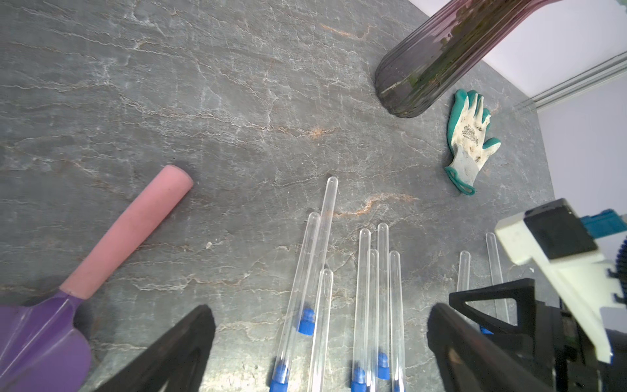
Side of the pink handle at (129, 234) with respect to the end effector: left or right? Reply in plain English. For the pink handle at (129, 234), it's left.
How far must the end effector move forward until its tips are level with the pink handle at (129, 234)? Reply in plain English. 0.068 m from the fingertips.
